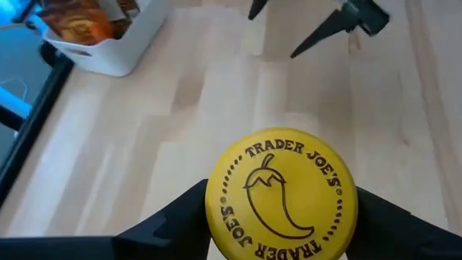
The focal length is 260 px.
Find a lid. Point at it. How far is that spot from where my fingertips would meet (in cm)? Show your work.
Where the fingertips would meet: pixel (267, 192), depth ≈ 11.0 cm
Lid: pixel (281, 197), depth ≈ 7.8 cm
Forward = object depth - fingertip depth = 7.8 - 11.0 = -3.2 cm
Right of the fingertips ≈ 0.1 cm
Down from the fingertips ≈ -0.4 cm
Total distance = √(forward² + right² + down²) = √((-3.2)² + 0.1² + (-0.4)²) = 3.2 cm
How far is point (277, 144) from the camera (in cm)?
8.4
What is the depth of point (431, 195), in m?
0.303
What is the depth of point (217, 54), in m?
0.466
